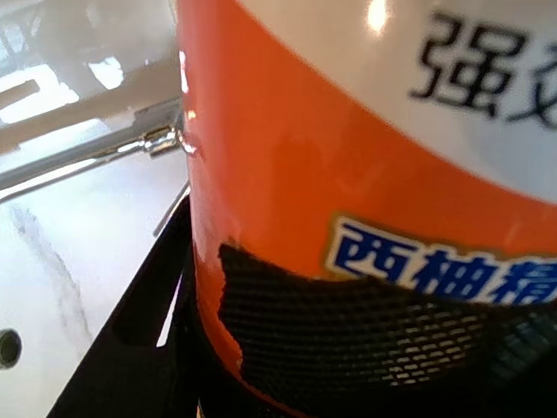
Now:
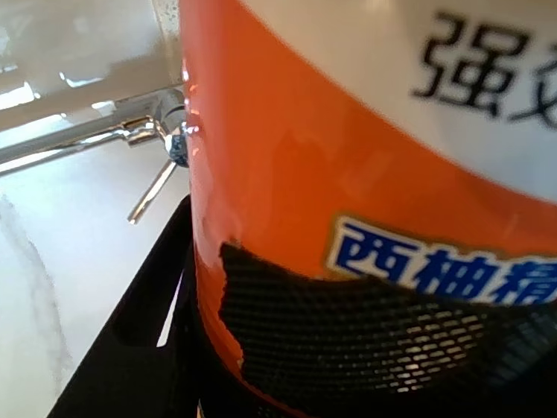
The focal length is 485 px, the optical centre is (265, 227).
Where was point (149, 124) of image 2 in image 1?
[170, 134]
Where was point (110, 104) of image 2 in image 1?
[130, 114]
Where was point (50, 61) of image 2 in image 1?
[67, 68]
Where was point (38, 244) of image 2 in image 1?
[63, 253]
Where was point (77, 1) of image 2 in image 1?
[91, 7]
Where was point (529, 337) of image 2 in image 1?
on the gripper
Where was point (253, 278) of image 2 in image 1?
on the gripper
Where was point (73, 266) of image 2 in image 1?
[99, 273]
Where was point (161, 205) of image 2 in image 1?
hidden
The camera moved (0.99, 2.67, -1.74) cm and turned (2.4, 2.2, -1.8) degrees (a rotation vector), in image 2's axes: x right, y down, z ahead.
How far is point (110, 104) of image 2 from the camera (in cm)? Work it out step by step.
Match in image 1: (130, 114)
Lens distortion: small
With the camera's turn undone = (130, 114) rotated by (-2.4, -2.2, 1.8) degrees = (114, 130)
Shift in y = 130 − 104 = 26 px
Pixels from centre = 130 − 227 = -97 px
Depth = (focal length × move down − pixels from centre × move ahead) / shift = (485 × 2.67 − (-97) × (-1.74)) / 26 = (1294.95 − 168.78) / 26 = 1126.17 / 26 = 43.3 cm
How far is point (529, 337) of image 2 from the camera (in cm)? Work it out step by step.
Match in image 1: it moves with the camera, so can't triangulate
Depth by eye ≈ 6.6 cm
